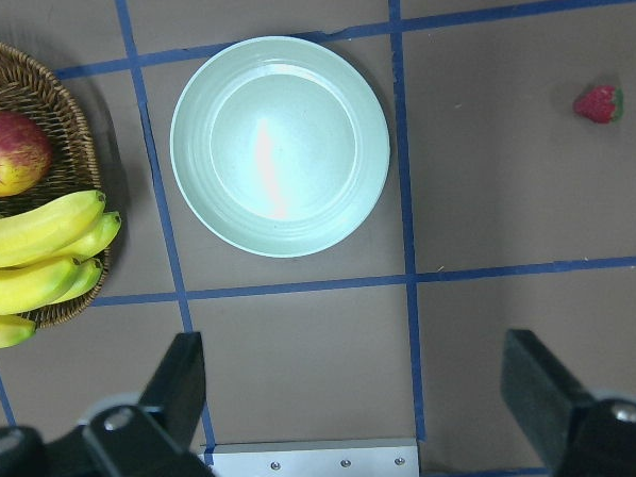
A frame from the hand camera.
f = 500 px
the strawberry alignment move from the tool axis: Right: 21.5 cm and up: 7.9 cm.
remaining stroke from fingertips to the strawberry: 27.6 cm.
